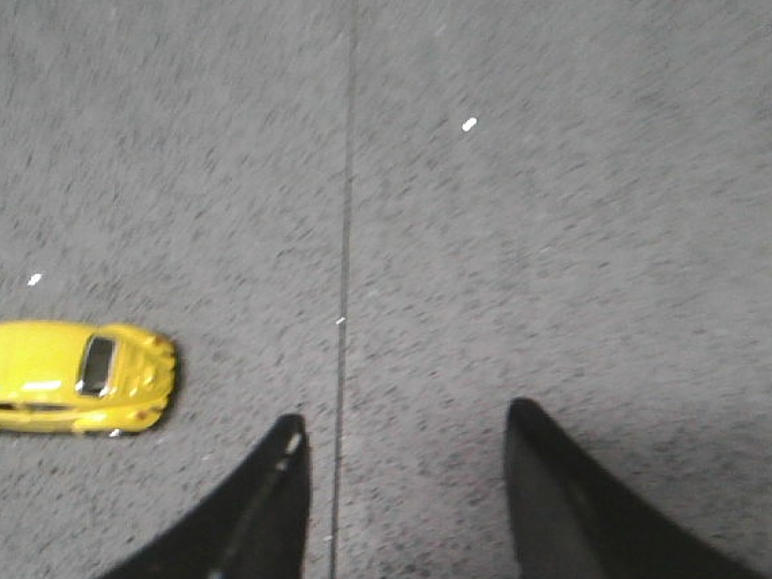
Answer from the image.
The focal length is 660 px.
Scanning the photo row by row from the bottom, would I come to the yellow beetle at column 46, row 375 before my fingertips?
No.
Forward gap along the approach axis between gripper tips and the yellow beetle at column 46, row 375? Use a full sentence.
The approach depth from the fingertips to the yellow beetle at column 46, row 375 is about 13.5 cm.
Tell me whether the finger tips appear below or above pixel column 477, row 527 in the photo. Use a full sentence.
In the photo, the finger tips are above pixel column 477, row 527.
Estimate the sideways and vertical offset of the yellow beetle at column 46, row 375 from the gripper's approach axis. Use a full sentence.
To line the gripper up with the yellow beetle at column 46, row 375 in its own frame, it should move 14.4 cm left and 5.9 cm down.
